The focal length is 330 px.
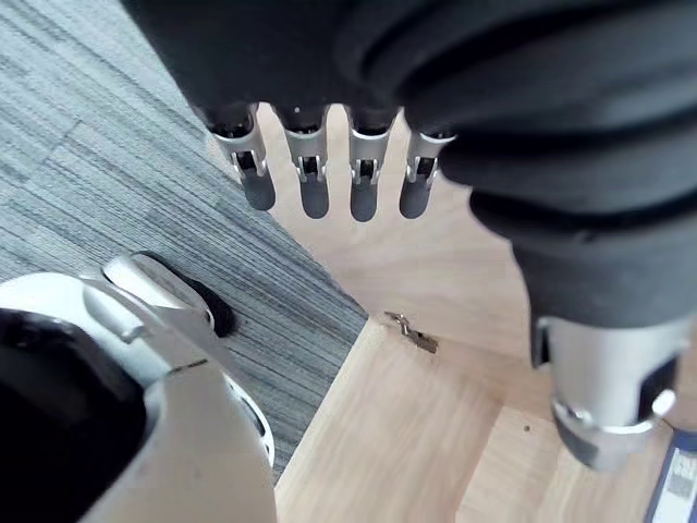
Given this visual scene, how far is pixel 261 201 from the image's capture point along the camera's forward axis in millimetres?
174

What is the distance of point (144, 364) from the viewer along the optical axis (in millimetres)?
141

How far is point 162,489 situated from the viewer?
0.099 meters

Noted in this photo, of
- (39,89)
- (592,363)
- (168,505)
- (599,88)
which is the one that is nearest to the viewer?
(599,88)

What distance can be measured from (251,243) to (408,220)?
0.397 meters

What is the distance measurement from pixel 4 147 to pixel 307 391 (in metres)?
0.603

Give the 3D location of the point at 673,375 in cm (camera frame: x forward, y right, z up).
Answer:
(6.3, 6.0, -2.0)

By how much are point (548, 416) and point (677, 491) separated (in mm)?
343

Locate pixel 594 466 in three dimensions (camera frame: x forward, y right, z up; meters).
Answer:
(0.096, 0.068, -0.057)

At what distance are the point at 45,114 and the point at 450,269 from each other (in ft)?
2.052

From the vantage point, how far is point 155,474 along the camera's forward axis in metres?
0.099

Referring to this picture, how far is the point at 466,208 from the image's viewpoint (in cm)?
22.1

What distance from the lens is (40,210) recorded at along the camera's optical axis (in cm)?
48.3

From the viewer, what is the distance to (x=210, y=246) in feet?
1.878

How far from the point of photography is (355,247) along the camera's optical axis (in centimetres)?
41.7

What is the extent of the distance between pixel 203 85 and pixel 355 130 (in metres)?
0.067

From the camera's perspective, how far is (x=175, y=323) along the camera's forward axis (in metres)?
0.204

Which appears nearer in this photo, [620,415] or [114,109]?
[620,415]

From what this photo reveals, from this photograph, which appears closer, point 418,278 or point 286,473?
point 418,278

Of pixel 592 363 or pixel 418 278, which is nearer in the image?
pixel 592 363

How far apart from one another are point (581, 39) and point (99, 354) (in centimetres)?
17.6

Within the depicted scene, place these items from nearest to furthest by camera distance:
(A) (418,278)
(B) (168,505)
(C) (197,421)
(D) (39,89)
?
(B) (168,505)
(C) (197,421)
(A) (418,278)
(D) (39,89)

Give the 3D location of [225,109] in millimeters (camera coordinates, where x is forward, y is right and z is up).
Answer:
(103, -41, 50)
